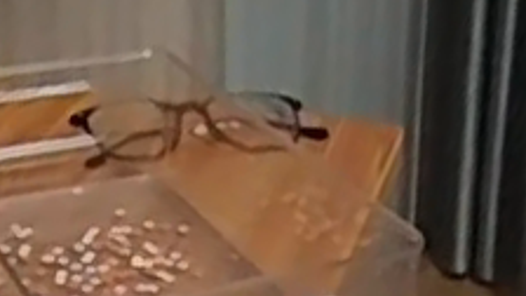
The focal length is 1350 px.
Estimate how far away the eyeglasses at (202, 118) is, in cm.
77.1
